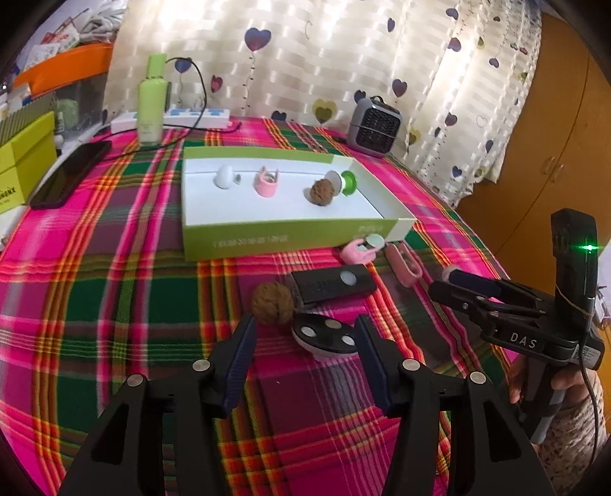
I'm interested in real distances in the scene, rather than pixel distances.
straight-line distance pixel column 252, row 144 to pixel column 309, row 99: 32.6 centimeters
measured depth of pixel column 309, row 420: 11.4 centimeters
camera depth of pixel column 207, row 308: 14.7 centimeters
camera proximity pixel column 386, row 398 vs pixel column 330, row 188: pixel column 386, row 398
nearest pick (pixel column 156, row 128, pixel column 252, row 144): pixel column 156, row 128
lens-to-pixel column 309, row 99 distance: 54.3 centimeters
